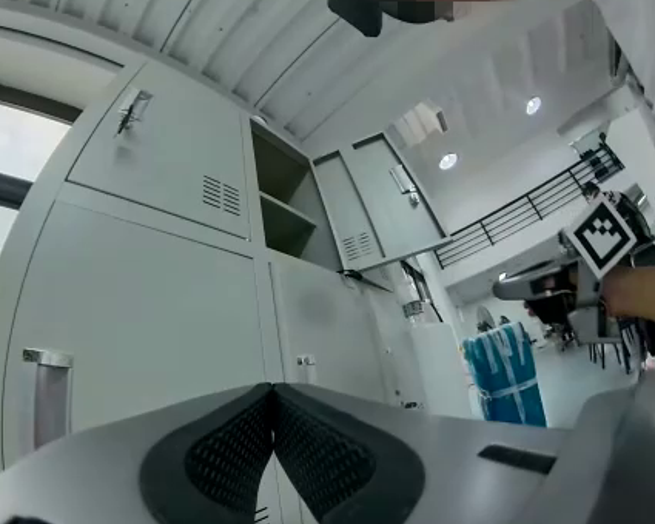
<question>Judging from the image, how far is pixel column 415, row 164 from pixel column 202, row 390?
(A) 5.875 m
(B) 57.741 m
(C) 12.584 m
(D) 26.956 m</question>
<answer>A</answer>
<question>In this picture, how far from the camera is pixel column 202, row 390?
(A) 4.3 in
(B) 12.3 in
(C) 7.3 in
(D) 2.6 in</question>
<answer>C</answer>
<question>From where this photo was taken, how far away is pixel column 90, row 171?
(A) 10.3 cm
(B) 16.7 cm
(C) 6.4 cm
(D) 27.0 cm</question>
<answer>B</answer>
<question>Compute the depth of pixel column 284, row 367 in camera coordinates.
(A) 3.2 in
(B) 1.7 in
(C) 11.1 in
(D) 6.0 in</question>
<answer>C</answer>
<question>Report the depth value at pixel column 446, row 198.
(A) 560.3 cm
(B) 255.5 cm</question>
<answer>A</answer>
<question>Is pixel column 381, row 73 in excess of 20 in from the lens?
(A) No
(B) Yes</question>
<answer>B</answer>
